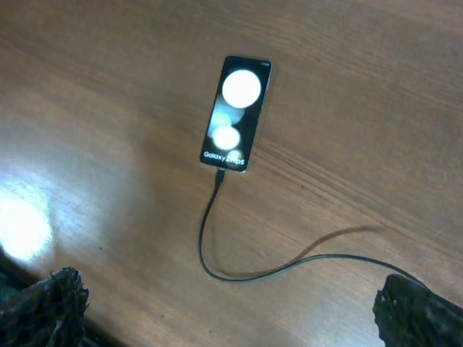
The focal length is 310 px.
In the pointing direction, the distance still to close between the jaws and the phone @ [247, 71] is 41 cm.
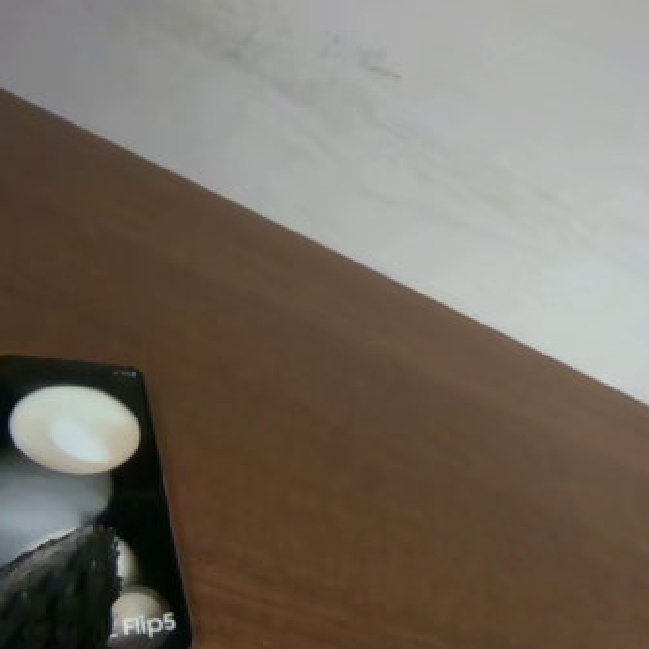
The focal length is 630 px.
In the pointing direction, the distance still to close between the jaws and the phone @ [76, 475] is 15 cm.
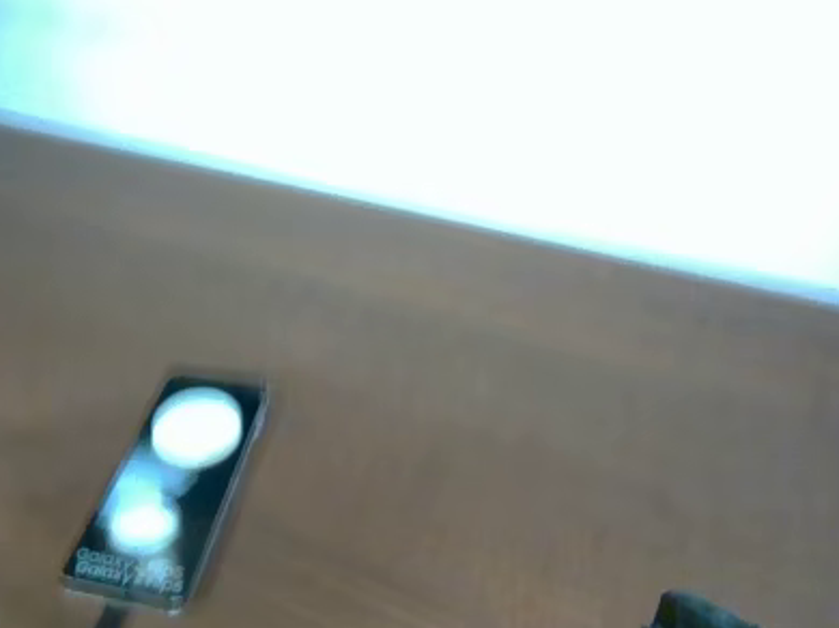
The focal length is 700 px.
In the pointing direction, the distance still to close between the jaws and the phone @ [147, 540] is 23 cm.
